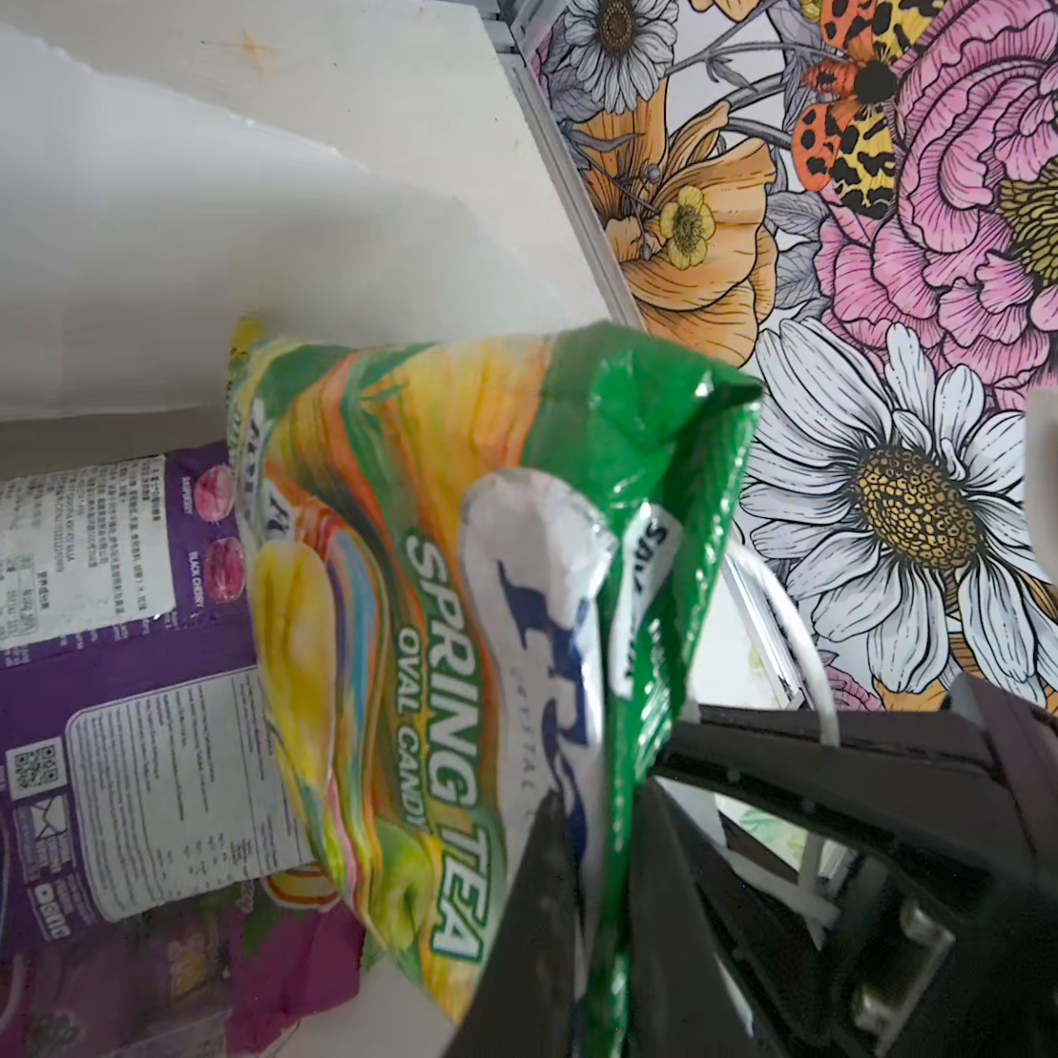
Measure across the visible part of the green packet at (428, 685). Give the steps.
Real span: about 10.8 cm
Opposite edges: (374, 936), (505, 338)
Span in pixels = sqrt((505 - 374)^2 + (936 - 338)^2) = 612 px
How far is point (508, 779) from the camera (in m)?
0.090
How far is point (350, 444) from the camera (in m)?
0.109
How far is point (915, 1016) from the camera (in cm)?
10.6
